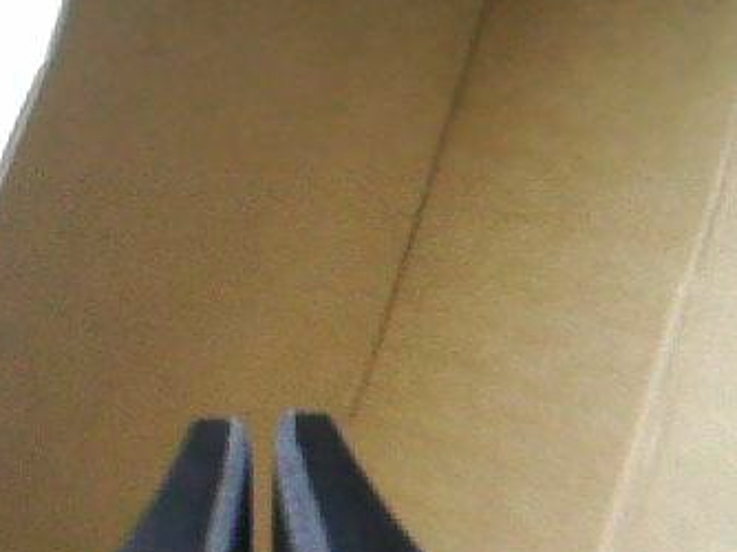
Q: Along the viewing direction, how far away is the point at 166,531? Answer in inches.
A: Approx. 3.6 inches.
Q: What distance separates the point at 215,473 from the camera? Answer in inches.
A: Approx. 4.0 inches.
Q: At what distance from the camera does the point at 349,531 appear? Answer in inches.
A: Approx. 3.6 inches.
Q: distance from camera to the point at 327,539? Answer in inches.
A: Approx. 3.6 inches.
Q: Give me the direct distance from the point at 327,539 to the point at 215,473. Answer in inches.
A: Approx. 0.6 inches.
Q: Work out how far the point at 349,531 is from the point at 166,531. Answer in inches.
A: Approx. 0.6 inches.
